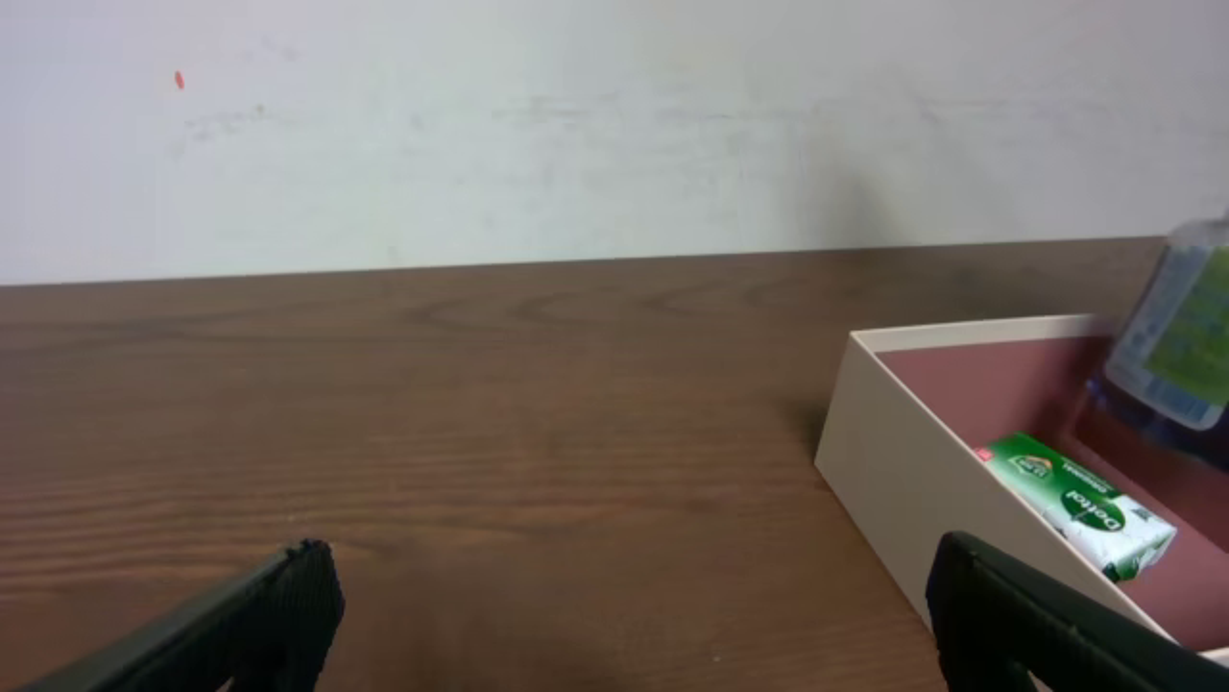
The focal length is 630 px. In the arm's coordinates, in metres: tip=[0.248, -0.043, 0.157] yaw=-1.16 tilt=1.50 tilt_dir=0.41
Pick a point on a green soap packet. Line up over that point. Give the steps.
Green soap packet: pixel (1116, 531)
Where the gripper would land: below the picture
Gap right in the picture ≈ 0.237 m
Gap up in the picture ≈ 0.140 m
Picture right, in the arm's axes = (cos(yaw), sin(yaw)) = (cos(-1.16), sin(-1.16)) = (0.399, -0.917)
Picture up, in the arm's axes = (-sin(yaw), cos(yaw)) = (0.917, 0.399)
Move = gap right × picture right + gap up × picture up = 0.237 × (0.399, -0.917) + 0.140 × (0.917, 0.399) = (0.223, -0.161) m
Target = tip + move = (0.248, -0.043) + (0.223, -0.161) = (0.471, -0.204) m
Distance to move = √(0.223² + (-0.161)²) = 0.275 m
Lined up before the move (within 0.02 m)? 0.275 ≥ 0.02, so no
